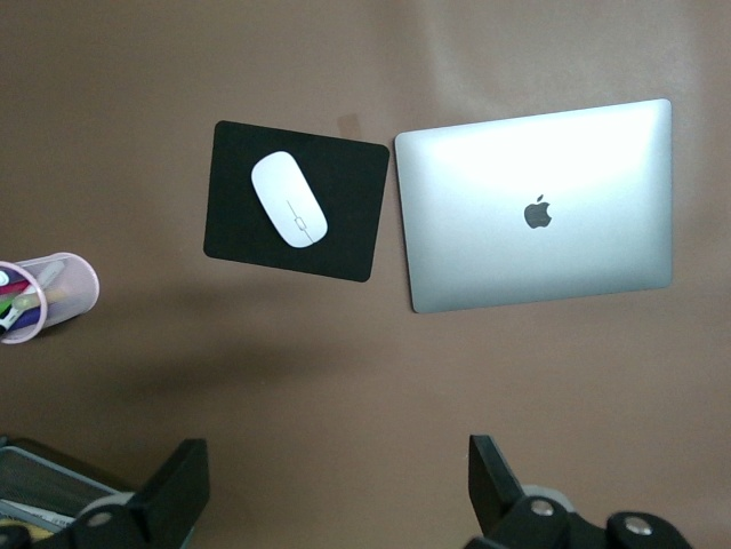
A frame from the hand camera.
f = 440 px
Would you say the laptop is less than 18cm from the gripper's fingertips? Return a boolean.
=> False
